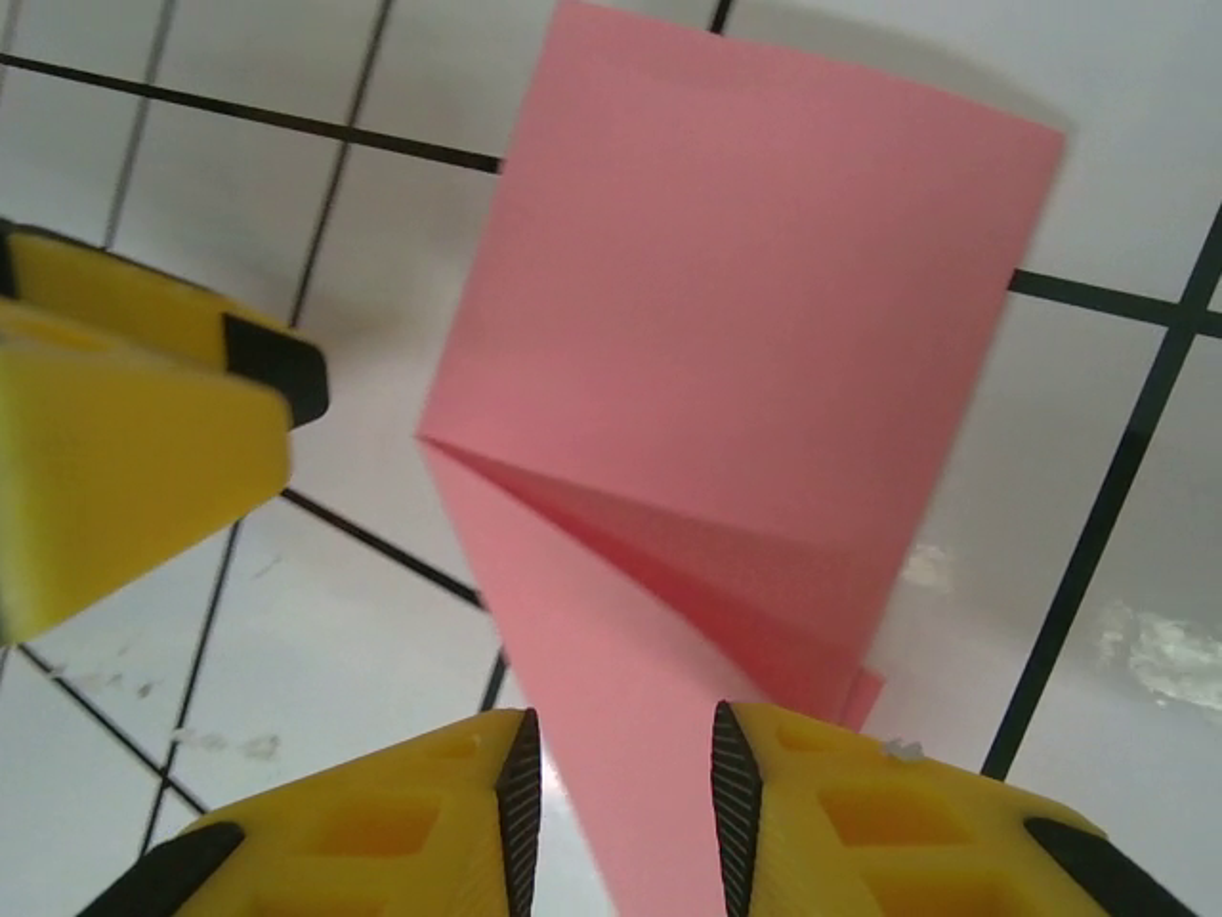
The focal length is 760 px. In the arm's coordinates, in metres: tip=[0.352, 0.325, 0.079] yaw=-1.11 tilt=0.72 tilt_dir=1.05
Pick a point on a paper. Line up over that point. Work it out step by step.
Paper: at (745, 344)
Spot straight below the gripper: (766, 672)
Error right in the picture ≈ -0.001 m
Error up in the picture ≈ 0.066 m
Picture right, in the arm's axes = (cos(yaw), sin(yaw)) = (cos(-1.11), sin(-1.11)) = (0.445, -0.896)
Picture up, in the arm's axes = (-sin(yaw), cos(yaw)) = (0.896, 0.445)
Move = error right × picture right + error up × picture up = -0.001 × (0.445, -0.896) + 0.066 × (0.896, 0.445) = (0.059, 0.030) m
New position = tip + move = (0.352, 0.325) + (0.059, 0.030) = (0.411, 0.355) m
Length of the move = √(0.059² + 0.030²) = 0.066 m
Already lined up (within 0.02 m)? 0.066 ≥ 0.02, so no
